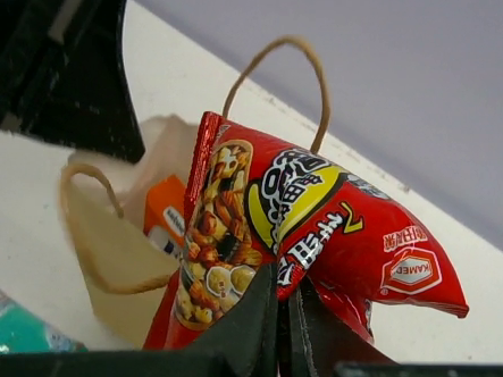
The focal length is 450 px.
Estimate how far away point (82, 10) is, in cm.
18.6
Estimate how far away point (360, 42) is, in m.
0.563
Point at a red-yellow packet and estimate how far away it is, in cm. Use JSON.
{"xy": [268, 201], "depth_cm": 14.4}
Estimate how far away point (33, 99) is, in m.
0.199
